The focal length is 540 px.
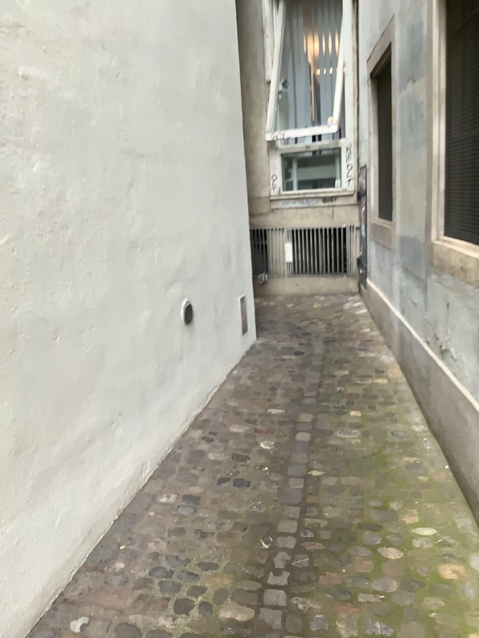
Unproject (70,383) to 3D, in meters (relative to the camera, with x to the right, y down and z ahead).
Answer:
(-0.68, 0.29, 2.15)

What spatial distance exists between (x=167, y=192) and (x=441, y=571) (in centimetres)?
225

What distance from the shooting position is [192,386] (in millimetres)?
3357

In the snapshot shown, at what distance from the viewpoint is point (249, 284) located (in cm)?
468

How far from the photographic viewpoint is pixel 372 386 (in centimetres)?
361

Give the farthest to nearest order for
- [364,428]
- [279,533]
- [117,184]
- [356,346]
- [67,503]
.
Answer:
[356,346] > [364,428] > [117,184] > [279,533] > [67,503]

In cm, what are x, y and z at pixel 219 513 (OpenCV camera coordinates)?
(-9, 92, 245)

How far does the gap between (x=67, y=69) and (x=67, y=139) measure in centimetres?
28

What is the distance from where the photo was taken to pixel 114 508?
247cm

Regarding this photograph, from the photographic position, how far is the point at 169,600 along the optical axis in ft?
6.53

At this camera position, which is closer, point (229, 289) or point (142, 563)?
point (142, 563)

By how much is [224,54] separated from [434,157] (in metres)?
2.03

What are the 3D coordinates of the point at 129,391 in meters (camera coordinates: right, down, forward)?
(-0.53, 0.39, 2.61)

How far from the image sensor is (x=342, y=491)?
255cm

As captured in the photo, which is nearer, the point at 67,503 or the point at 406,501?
the point at 67,503

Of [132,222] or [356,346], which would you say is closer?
[132,222]

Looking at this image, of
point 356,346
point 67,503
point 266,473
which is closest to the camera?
point 67,503

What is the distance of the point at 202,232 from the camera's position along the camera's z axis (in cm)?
354

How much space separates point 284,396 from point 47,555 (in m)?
1.90

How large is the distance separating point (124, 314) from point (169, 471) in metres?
0.87

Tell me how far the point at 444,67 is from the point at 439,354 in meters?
1.41

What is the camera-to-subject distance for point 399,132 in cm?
343

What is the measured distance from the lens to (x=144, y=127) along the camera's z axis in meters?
2.75
